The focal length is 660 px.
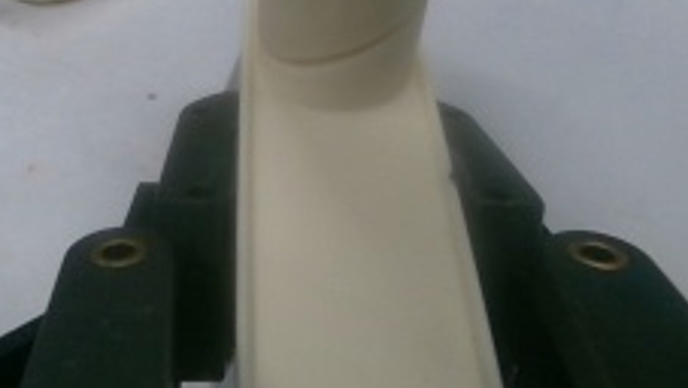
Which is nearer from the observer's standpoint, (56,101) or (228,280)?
(228,280)

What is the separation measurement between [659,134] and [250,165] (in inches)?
5.50

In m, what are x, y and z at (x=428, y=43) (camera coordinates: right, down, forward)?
(0.027, -0.049, 0.213)

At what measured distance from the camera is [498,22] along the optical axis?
0.216 meters

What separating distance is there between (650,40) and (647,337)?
0.546ft

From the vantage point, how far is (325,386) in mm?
70

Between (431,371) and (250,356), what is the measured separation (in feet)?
0.062

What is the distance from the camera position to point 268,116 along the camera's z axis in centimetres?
8.9

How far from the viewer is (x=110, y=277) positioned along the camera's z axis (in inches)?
2.63

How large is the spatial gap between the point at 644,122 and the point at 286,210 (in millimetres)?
141

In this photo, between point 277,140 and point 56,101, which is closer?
point 277,140

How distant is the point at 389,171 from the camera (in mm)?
86

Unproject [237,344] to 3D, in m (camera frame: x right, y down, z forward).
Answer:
(-0.012, 0.016, 0.073)

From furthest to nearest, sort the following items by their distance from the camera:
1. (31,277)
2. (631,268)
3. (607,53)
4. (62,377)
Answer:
(607,53), (31,277), (631,268), (62,377)

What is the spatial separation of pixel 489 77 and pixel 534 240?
131 mm

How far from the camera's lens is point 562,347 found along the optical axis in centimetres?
6.8

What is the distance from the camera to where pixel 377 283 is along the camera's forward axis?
0.254 feet

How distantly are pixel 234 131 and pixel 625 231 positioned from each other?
0.114 metres

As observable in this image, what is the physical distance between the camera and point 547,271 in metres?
0.074

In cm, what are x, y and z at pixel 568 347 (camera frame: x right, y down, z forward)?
(2.1, 1.4, 6.7)

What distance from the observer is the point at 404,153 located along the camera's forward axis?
88 millimetres

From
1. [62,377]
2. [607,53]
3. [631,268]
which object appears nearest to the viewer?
[62,377]
